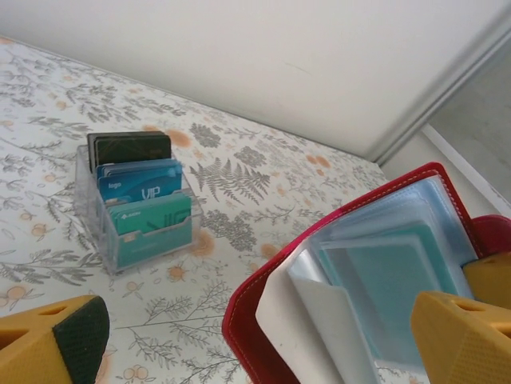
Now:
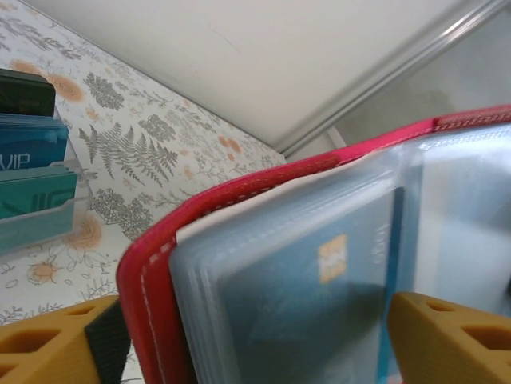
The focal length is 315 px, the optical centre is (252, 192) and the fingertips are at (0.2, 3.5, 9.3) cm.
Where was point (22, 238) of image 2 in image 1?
[160, 248]
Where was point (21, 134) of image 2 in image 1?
[152, 173]
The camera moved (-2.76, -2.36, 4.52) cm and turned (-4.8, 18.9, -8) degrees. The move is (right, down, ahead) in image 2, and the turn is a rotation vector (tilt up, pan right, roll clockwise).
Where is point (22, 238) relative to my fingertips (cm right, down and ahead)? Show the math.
Match in image 1: (160, 248)
Lens distortion: small
Without the rotation = (160, 248) rotated by (4.8, -18.9, 8) degrees = (25, 205)
Disparity in y = 205 − 238 = -33 px
Pixels from centre = 205 − 192 = 13 px
Depth = (focal length × move down − pixels from centre × move ahead) ÷ disparity = (315 × (-2.36) − 13 × 4.52) ÷ (-33) = (-743.4 − 58.76) ÷ (-33) = -802.16 ÷ (-33) = 24.3 cm
Right of the camera ≈ -17.9 cm
Down from the camera ≈ 3.6 cm
From the fingertips = (right, down, depth) − fingertips = (-17.9, 3.6, 24.3) − (0.2, 3.5, 9.3) = (-18.1, 0.1, 15.0) cm
Between the fingers? no
